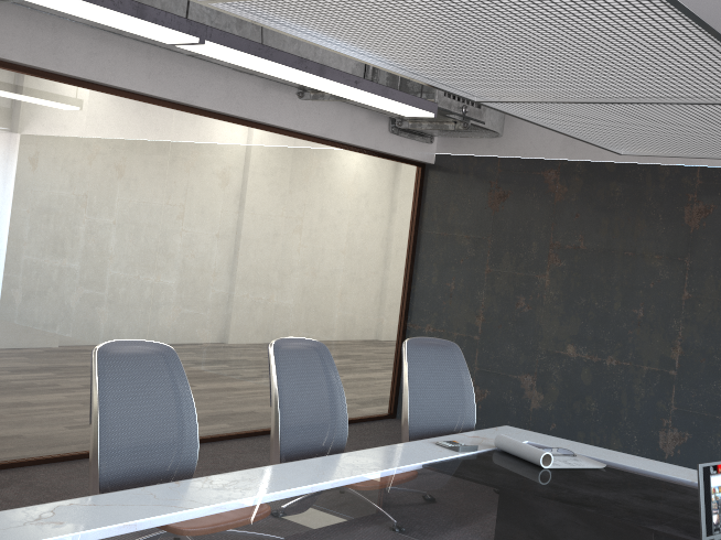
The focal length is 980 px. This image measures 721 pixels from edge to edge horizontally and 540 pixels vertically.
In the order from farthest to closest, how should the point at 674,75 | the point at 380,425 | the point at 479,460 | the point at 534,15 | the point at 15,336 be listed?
the point at 380,425 → the point at 15,336 → the point at 479,460 → the point at 674,75 → the point at 534,15

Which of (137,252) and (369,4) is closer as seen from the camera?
(369,4)

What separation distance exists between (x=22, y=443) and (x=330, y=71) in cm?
304

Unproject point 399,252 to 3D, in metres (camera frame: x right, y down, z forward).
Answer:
(0.37, -0.16, 9.16)

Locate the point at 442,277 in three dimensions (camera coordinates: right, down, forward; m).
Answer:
(0.76, 0.06, 9.12)

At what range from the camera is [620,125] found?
4509 mm

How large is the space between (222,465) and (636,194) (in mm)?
3977

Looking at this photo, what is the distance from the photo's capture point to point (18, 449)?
610cm

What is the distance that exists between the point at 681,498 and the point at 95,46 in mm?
4265

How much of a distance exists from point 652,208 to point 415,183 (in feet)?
7.48

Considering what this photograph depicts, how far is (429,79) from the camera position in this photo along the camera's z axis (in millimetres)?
3870

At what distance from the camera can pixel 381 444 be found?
8.08 m

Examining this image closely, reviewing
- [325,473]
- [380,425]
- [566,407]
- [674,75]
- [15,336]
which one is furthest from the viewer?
[380,425]

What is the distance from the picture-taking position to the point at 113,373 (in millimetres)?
3554

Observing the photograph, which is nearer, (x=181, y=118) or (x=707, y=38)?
(x=707, y=38)

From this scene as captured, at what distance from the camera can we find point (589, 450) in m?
4.84

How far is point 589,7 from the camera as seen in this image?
251 centimetres

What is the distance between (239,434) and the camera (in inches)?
301

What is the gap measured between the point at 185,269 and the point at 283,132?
4.59 feet

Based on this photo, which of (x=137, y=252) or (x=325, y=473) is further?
(x=137, y=252)

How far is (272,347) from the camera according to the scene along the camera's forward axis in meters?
4.30

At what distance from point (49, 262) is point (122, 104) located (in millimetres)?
1155

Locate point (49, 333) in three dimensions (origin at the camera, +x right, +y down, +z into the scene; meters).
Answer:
(-1.96, 0.40, 6.18)
